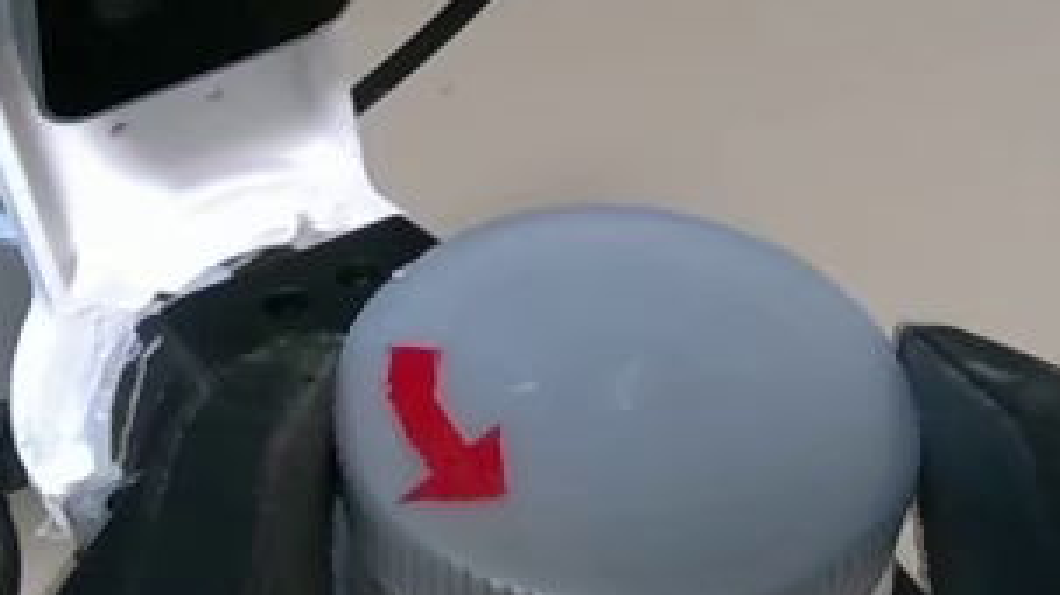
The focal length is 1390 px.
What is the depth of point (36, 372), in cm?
20.5
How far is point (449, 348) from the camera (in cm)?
12.4
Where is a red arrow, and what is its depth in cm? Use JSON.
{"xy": [467, 470], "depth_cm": 11.4}
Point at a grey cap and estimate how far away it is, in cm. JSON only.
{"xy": [627, 435], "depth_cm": 11.7}
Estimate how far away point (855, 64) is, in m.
0.536
